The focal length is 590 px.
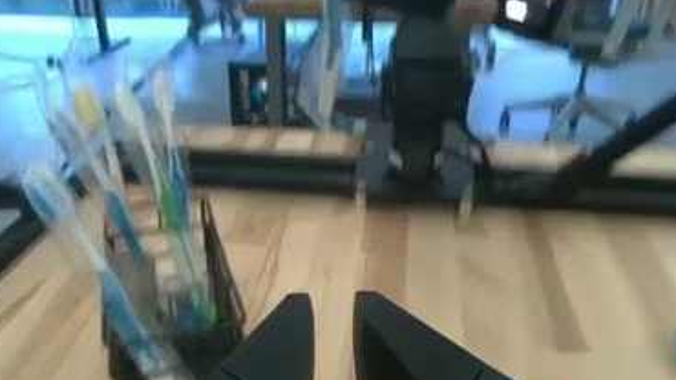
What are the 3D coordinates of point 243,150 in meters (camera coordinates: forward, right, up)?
(0.723, -0.117, 0.048)

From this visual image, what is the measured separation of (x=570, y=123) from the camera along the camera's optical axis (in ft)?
9.944

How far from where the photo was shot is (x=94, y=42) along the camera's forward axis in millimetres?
4367

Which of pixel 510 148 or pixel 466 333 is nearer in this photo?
pixel 466 333

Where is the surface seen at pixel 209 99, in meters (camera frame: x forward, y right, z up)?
(3.438, -0.761, 0.528)

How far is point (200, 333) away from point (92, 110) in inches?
6.14

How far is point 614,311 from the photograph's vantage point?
47.9 cm

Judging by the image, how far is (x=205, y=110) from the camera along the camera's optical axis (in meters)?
3.289

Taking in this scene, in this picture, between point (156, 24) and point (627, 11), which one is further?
point (156, 24)

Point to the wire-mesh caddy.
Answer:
(174, 331)

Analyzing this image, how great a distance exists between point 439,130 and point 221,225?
24.0 cm

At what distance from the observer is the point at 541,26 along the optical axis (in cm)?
32.4

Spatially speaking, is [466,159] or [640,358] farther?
[466,159]

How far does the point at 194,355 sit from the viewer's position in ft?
1.131

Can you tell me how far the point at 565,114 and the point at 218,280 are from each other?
114.72 inches

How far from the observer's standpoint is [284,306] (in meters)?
0.098

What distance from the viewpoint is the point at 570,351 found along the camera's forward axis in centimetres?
43.6

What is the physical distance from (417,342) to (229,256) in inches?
18.67
